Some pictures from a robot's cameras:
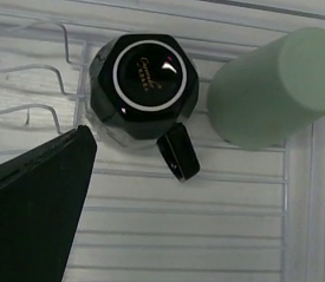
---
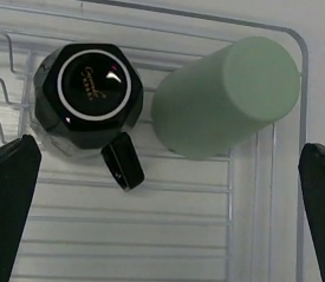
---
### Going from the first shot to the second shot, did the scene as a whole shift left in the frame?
Yes

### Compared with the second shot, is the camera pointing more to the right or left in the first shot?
Left

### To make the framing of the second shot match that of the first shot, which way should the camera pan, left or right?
Left

